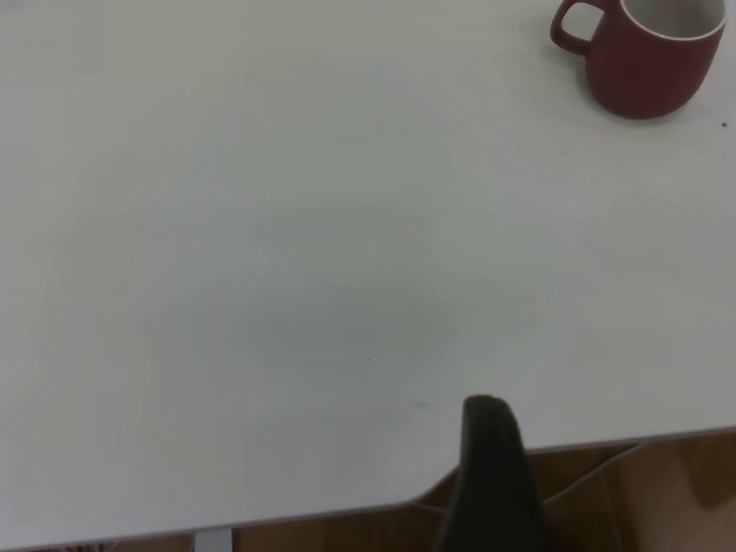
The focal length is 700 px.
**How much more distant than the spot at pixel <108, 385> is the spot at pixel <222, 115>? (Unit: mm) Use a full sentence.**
From the viewpoint, the spot at pixel <222, 115> is farther than the spot at pixel <108, 385> by approximately 103 mm.

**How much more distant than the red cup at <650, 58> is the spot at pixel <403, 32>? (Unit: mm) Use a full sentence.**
From the viewpoint, the spot at pixel <403, 32> is farther than the red cup at <650, 58> by approximately 97 mm.

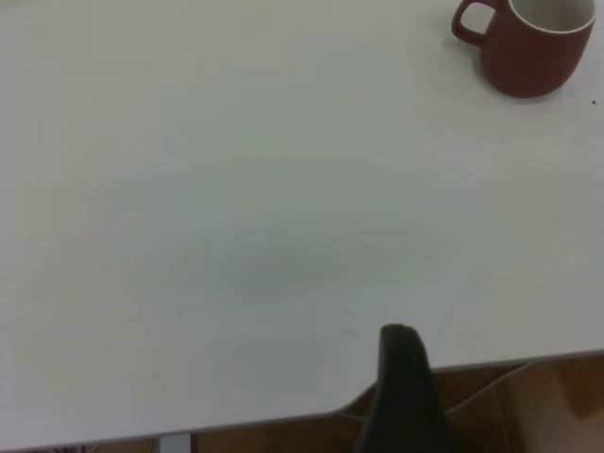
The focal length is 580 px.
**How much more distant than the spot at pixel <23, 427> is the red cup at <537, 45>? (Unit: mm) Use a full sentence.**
From the viewpoint, the red cup at <537, 45> is farther than the spot at pixel <23, 427> by approximately 83 mm.

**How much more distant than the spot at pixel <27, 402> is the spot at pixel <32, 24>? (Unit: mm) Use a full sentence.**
From the viewpoint, the spot at pixel <32, 24> is farther than the spot at pixel <27, 402> by approximately 174 mm.

